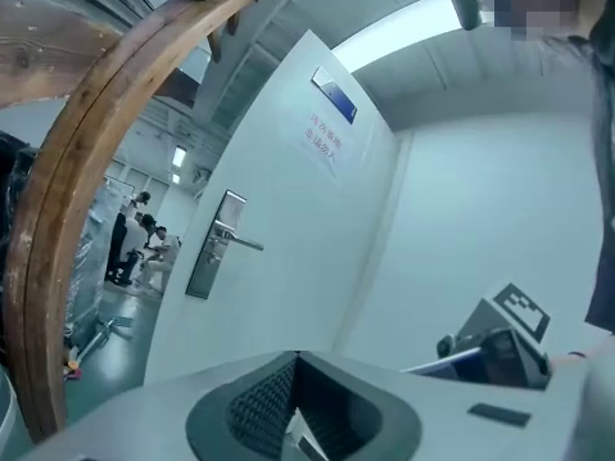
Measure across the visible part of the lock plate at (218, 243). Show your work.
Real span ≈ 33.4 cm
Opposite edges: (206, 298), (246, 199)
Span in the image = √((246 - 206)² + (298 - 199)²) = 107 px
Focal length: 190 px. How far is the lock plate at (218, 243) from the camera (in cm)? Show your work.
Depth = focal length · real span / span in the image = 190 · 33.4 / 107 = 59.3 cm
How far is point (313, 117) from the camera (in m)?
0.69
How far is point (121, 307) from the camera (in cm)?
158.6
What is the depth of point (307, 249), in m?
0.78
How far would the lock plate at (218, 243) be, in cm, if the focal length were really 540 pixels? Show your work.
Depth = focal length · real span / span in the image = 540 · 33.4 / 107 = 168.6 cm
